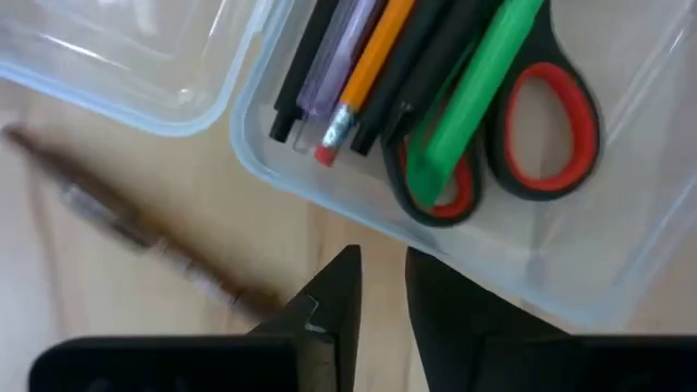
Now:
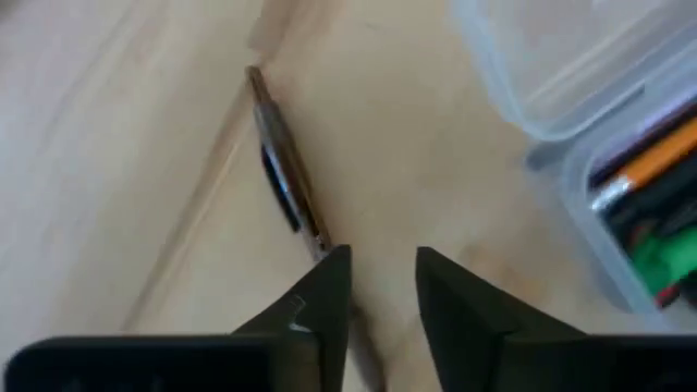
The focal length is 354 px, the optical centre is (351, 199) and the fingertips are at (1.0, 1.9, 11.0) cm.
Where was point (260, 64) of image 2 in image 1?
[21, 123]
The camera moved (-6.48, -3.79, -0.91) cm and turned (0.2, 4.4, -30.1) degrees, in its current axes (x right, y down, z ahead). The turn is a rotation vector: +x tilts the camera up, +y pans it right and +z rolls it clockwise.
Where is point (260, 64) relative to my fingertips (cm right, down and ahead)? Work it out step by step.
Match in image 1: (21, 123)
Lens distortion: small
With the camera's turn undone = (21, 123) rotated by (-0.2, -4.4, 30.1) degrees = (59, -55)
Parallax in x = 59 - 260 = -201 px
Pixels from centre = 59 - 351 = -292 px
Depth = (focal length · move right - pixels from centre · move ahead) / parallax = (354 · (-6.48) - (-292) · (-0.91)) / (-201) = (-2293.92 - 265.72) / (-201) = -2559.64 / (-201) = 12.7 cm
Right of the camera = (x - centre x) · depth / focal length = (260 - 351) · 12.7 / 354 = -3.3 cm
Down from the camera = (y - centre y) · depth / focal length = (64 - 199) · 12.7 / 354 = -4.8 cm
From the fingertips = (right, down, depth) - fingertips = (-3.3, -4.8, 12.7) - (1.0, 1.9, 11.0) = (-4.3, -6.7, 1.7) cm
Between the fingers? no
